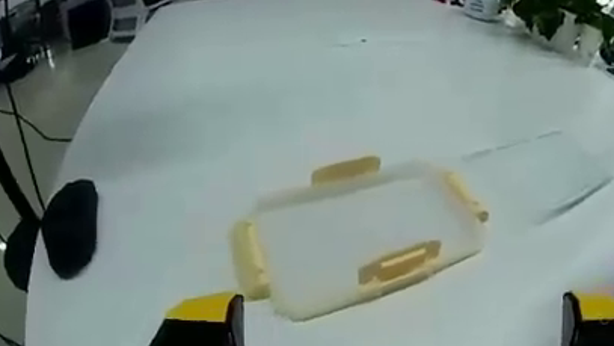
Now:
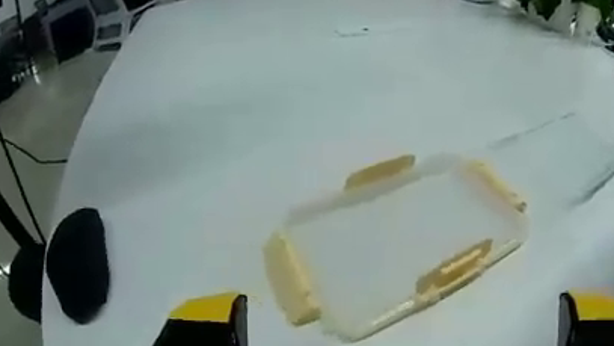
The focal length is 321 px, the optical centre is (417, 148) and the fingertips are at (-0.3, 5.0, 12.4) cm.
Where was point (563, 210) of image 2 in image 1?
[532, 223]
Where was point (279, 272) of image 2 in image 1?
[240, 252]
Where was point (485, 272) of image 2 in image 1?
[436, 274]
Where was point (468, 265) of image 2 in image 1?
[412, 263]
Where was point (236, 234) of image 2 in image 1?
[209, 217]
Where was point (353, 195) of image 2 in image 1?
[319, 191]
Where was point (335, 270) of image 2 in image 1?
[291, 255]
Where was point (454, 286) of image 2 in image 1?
[401, 282]
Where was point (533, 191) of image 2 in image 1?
[500, 202]
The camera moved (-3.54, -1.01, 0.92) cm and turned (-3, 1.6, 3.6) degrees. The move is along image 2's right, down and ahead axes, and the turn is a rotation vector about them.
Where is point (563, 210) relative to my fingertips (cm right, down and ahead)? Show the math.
In image 1: (532, 223)
Lens distortion: too large to triangulate
Estimated depth ≈ 27.1 cm
Right of the camera ≈ 13.6 cm
Down from the camera ≈ 5.8 cm
From the fingertips = (right, down, depth) - fingertips = (13.6, 5.8, 27.1) - (-0.3, 5.0, 12.4) = (13.9, 0.8, 14.7) cm
Between the fingers? no
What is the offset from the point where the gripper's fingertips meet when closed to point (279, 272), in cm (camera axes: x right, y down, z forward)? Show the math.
In image 1: (240, 252)
Lens distortion: too large to triangulate
Estimated depth ≈ 19.0 cm
Right of the camera ≈ -9.2 cm
Down from the camera ≈ 8.4 cm
From the fingertips = (right, down, depth) - fingertips = (-9.2, 8.4, 19.0) - (-0.3, 5.0, 12.4) = (-8.9, 3.4, 6.6) cm
Between the fingers? no
